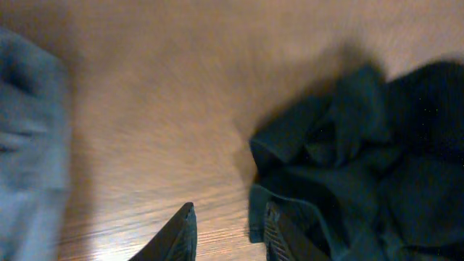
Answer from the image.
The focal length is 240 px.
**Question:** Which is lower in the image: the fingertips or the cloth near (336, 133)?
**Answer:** The fingertips are lower in the image.

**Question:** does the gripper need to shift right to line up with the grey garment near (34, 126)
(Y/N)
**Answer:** N.

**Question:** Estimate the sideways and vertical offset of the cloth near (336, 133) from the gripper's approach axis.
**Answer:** Move 9.3 centimetres right and 2.2 centimetres down.

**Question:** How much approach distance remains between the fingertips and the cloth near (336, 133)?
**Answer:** Still 11.6 centimetres.

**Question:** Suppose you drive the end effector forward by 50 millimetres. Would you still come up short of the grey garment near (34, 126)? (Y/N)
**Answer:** Y.

